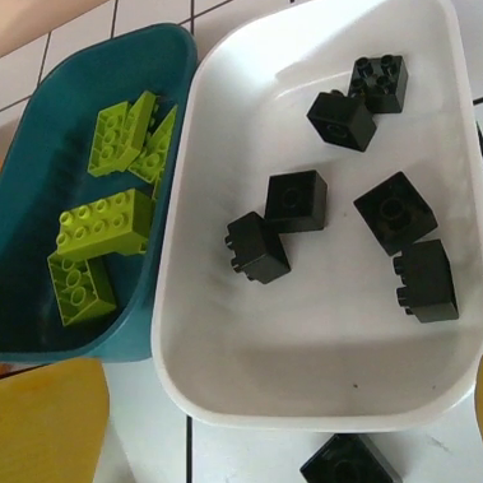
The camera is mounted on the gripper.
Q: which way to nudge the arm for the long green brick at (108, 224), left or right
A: Left.
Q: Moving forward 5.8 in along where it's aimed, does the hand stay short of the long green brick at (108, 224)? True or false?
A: True.
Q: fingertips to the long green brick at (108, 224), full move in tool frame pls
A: 4.4 in left, 3.5 in down and 8.5 in forward.
